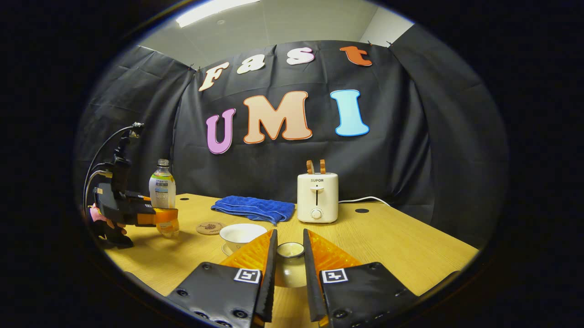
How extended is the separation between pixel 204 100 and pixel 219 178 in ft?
2.242

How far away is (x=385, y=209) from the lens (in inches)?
19.48

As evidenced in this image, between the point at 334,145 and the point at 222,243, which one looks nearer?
the point at 222,243

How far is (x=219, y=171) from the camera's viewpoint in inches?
32.27

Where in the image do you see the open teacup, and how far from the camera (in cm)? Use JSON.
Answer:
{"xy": [242, 234], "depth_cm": 26.0}

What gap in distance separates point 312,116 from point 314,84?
25.5 centimetres

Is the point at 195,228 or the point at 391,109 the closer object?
the point at 195,228

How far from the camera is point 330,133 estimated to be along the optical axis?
2.344 ft

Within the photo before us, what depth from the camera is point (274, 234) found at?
132 mm

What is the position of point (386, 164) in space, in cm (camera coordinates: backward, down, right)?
(-58.4, -1.5, 43.4)

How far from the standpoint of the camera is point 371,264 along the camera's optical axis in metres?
0.063

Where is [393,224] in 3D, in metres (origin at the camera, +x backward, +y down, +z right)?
(-0.339, 0.196, 0.304)

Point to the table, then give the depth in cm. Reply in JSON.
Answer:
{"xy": [401, 246], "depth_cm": 21.1}

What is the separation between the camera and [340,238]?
0.316m

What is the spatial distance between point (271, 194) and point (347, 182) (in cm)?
41.0

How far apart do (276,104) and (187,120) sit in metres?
0.696

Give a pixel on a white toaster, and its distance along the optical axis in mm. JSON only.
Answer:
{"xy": [317, 197], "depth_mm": 434}

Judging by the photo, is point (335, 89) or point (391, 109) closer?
point (391, 109)

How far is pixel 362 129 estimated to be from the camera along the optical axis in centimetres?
64.4

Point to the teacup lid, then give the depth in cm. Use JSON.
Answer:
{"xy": [290, 261], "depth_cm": 10.3}

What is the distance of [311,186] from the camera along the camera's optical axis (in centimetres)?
44.1

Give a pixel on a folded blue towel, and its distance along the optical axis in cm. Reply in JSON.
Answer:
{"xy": [254, 208], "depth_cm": 51.8}
